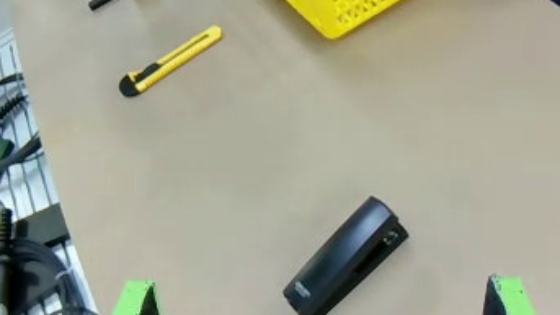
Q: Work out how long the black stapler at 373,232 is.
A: about 0.113 metres
